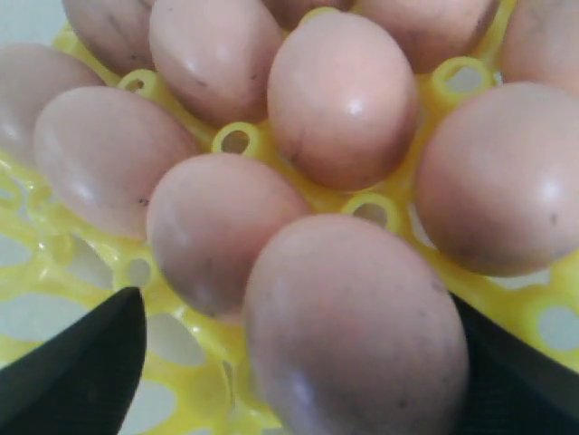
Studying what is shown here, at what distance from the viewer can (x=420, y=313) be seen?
0.081 m

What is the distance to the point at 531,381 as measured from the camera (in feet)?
0.245

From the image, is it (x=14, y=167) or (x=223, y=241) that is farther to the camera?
(x=14, y=167)

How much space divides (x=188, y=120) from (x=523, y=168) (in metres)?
0.089

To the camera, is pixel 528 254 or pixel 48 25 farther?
pixel 48 25

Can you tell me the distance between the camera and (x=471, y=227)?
96mm

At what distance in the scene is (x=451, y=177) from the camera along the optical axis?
0.319 feet

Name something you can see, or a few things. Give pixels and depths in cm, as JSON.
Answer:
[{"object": "tray", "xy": [182, 336], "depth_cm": 13.7}]

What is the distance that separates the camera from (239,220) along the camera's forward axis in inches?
3.92

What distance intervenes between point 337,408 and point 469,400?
3.3 cm

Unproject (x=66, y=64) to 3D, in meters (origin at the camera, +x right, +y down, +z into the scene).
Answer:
(-0.068, -0.041, 0.138)

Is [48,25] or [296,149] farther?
[48,25]

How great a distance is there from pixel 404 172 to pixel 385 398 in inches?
2.34

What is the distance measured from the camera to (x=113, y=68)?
0.151 meters

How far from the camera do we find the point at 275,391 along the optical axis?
0.083m

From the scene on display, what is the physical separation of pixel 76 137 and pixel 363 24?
0.245ft

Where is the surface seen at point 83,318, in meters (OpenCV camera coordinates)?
(-0.044, 0.026, 0.097)

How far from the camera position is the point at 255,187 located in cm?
10.3
